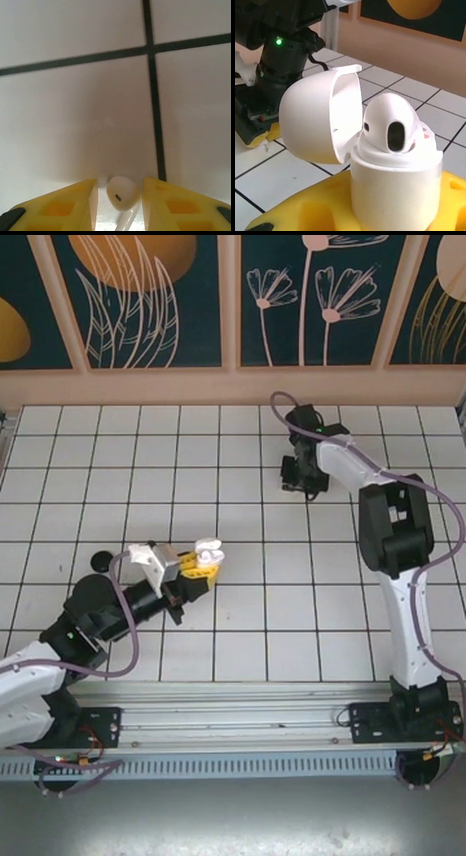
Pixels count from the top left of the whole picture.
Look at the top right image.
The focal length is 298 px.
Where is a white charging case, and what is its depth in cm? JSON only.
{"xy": [395, 194], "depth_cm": 5.8}
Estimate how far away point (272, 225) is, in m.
0.06
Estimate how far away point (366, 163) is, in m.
0.06
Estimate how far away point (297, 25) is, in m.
0.33
